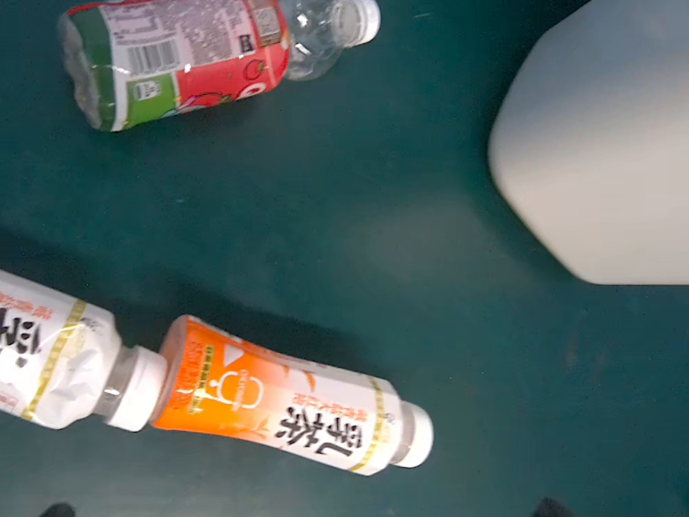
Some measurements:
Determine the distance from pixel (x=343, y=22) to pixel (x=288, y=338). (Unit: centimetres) 20.8
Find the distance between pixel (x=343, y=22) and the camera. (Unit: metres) 0.318
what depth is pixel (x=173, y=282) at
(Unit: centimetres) 28.7
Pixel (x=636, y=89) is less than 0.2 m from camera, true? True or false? false
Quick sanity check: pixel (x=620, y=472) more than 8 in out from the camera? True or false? true
